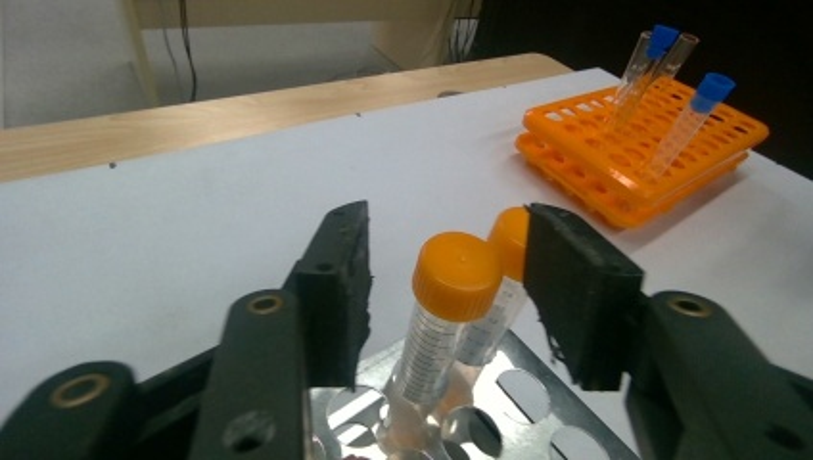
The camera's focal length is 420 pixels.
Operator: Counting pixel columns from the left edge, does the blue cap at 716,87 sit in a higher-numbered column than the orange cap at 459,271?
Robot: Yes
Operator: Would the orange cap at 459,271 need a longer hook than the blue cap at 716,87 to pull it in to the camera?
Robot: No
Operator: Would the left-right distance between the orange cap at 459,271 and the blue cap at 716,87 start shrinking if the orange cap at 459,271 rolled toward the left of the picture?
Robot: No
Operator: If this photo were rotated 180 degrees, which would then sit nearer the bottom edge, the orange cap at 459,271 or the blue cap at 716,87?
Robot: The blue cap
